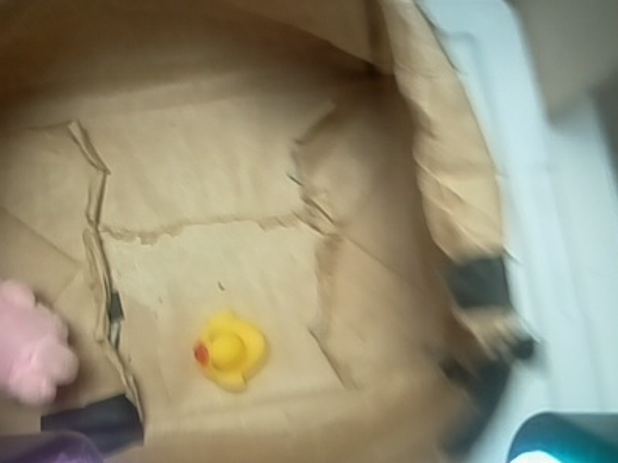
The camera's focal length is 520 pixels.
1. Edge to edge, how wide is the yellow duck at (x=230, y=349)? Reply in plain English.
roughly 3.2 cm
